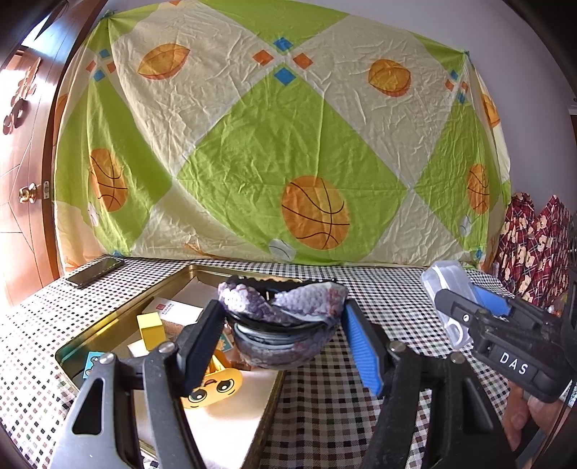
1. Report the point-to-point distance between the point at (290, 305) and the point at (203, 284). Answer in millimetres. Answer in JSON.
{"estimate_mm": 296}
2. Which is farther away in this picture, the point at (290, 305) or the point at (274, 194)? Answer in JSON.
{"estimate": "point at (274, 194)"}
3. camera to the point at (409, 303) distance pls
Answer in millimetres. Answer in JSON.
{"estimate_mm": 357}
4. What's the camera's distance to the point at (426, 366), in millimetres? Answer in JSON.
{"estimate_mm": 64}
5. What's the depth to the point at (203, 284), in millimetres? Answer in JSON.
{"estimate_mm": 364}
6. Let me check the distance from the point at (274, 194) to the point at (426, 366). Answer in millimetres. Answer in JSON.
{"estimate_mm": 423}
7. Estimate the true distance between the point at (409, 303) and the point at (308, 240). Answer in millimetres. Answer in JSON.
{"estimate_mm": 253}
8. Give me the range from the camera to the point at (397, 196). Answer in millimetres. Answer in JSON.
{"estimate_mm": 468}
